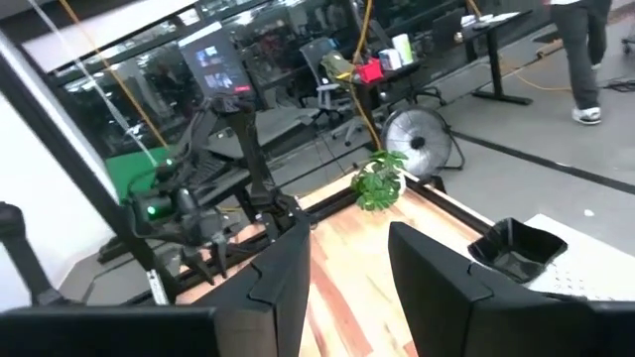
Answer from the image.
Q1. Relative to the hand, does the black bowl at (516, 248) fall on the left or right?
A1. right

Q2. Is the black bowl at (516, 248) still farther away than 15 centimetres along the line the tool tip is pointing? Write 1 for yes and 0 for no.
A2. 1

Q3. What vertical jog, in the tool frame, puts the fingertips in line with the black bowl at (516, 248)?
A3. 19.1 centimetres down

